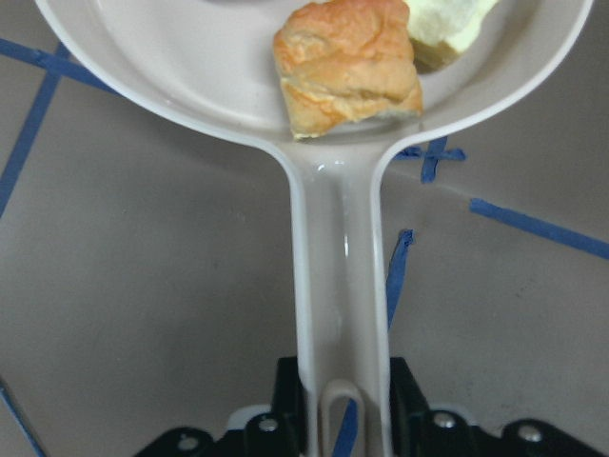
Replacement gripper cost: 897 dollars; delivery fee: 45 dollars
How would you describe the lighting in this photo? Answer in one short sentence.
The lighting is soft and rather dim.
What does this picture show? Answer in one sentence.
A gripper holds a white, scoop-like utensil by its handle, with a piece of bread-like food and a pale yellow chunk in it, above a grey surface marked with strips of tape.
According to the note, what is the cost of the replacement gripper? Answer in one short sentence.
The replacement gripper costs 897 dollars.
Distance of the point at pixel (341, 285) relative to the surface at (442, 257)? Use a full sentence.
Measured point to point, the surface at (442, 257) and the point at pixel (341, 285) are 136 mm apart.
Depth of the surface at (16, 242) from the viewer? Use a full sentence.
The photo places the surface at (16, 242) at a depth of 256 mm.
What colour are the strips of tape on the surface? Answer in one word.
Blue
